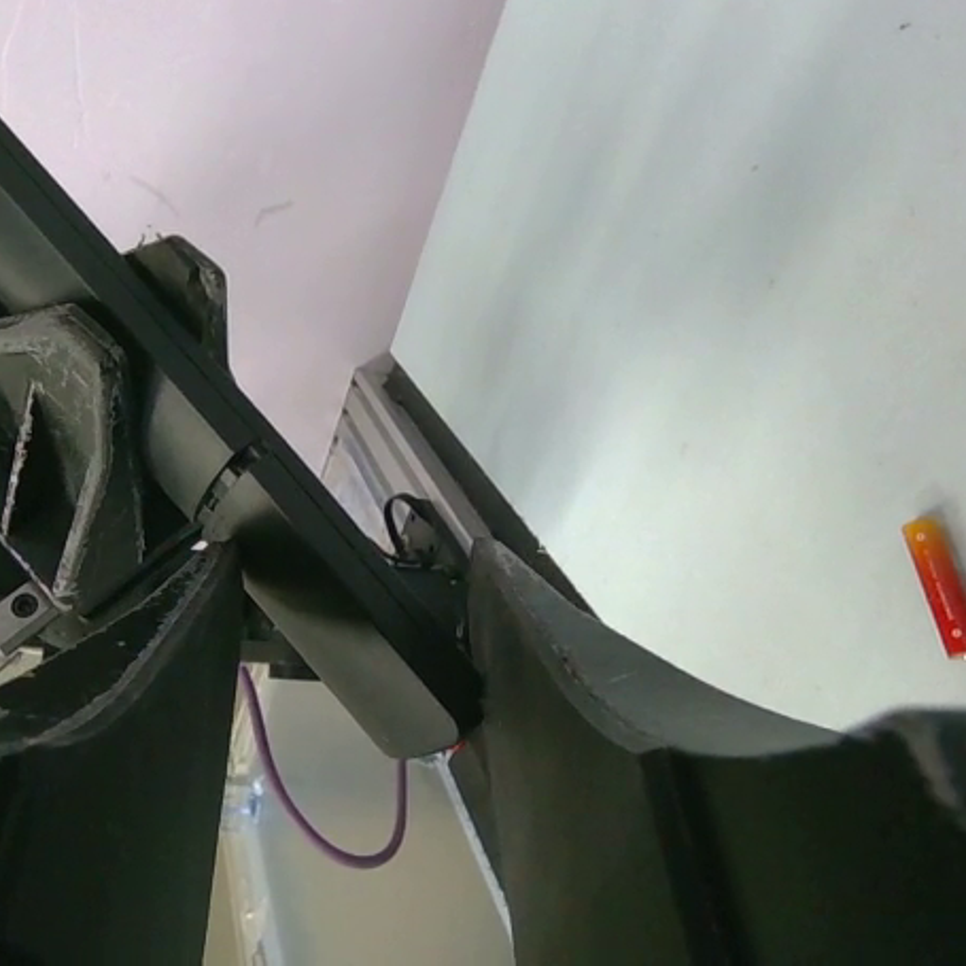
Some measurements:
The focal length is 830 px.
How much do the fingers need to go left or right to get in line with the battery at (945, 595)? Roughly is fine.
Right 18 cm
